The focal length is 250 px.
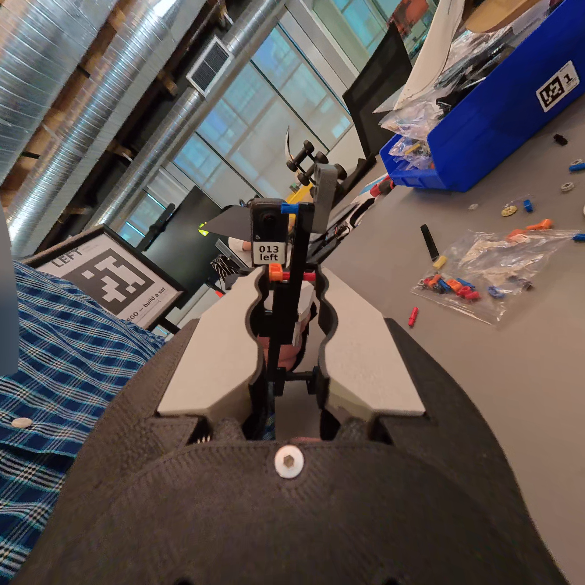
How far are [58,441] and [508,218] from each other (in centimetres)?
45.9

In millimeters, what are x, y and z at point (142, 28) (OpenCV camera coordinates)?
(-1425, -2509, 2336)

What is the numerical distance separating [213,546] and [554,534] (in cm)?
16.3

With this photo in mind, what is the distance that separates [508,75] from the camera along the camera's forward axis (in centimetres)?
28.4

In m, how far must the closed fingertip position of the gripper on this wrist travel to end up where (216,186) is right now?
5.33

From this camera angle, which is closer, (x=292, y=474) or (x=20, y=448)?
(x=292, y=474)

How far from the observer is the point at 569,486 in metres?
0.12

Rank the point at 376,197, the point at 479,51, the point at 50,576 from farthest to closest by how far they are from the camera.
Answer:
the point at 376,197 → the point at 479,51 → the point at 50,576

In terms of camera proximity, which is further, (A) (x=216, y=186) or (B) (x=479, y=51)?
(A) (x=216, y=186)

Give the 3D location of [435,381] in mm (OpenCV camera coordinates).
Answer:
(41, 25, 71)

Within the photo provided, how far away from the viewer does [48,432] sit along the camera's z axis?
19.4 centimetres

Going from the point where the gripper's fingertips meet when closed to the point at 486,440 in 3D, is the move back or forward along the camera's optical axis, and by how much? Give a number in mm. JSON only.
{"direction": "back", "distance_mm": 95}

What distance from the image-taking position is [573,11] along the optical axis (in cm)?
25.9

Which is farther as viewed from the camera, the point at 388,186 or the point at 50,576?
the point at 388,186

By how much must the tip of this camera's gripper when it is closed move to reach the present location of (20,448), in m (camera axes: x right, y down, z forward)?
(-0.185, 0.121, 0.014)

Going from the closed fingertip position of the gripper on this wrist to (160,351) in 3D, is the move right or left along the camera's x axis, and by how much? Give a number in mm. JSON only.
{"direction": "left", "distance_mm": 43}

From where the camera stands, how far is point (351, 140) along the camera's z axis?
4.72 metres

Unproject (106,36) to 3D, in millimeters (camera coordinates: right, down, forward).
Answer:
(-1976, -2724, 2611)

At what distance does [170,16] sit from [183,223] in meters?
2.09

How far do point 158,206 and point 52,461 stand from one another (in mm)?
5494

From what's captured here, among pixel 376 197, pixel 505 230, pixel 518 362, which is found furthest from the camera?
pixel 376 197

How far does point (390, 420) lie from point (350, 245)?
0.55 meters

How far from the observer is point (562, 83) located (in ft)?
0.95

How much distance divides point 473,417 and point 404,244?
368 millimetres

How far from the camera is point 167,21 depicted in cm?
237.8

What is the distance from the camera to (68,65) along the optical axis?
2.01 meters

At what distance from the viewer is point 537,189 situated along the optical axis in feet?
0.83
